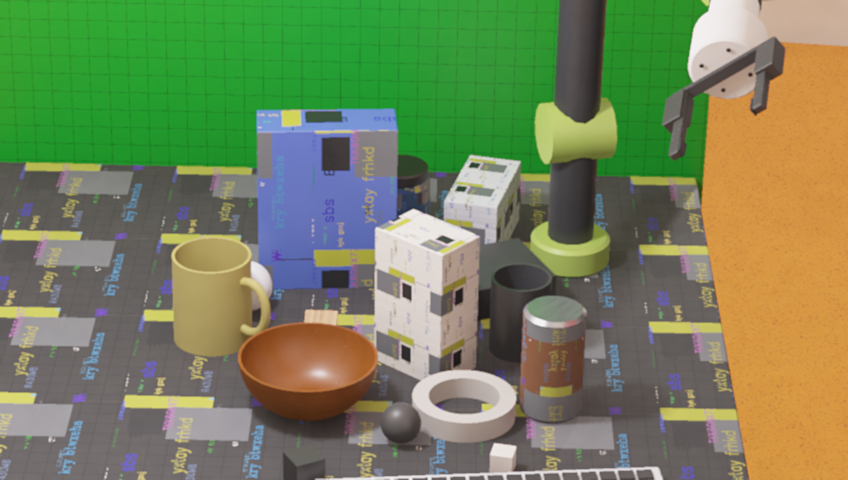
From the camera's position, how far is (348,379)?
2828mm

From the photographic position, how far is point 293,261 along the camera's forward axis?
302.2 centimetres

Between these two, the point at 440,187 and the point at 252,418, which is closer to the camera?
the point at 252,418

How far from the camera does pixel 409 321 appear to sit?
2837 mm

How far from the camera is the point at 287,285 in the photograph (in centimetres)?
303.6

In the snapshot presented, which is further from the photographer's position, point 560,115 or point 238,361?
point 560,115

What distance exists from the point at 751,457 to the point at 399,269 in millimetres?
1234

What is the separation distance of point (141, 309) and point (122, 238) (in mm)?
180

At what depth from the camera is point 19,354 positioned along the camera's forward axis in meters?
2.893

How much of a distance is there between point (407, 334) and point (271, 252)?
246 millimetres

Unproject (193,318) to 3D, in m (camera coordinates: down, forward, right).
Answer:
(0.086, 2.879, -0.252)

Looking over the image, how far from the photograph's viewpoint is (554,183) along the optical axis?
305.1 centimetres

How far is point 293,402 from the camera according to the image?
2.725 metres

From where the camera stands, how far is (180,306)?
2886mm

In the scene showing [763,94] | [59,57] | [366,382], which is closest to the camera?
[763,94]

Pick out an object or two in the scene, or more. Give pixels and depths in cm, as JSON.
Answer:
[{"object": "ball", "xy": [400, 423], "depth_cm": 271.6}]

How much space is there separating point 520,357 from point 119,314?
0.460 m

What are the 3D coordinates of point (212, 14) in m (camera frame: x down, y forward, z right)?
(-0.276, 3.234, -0.259)
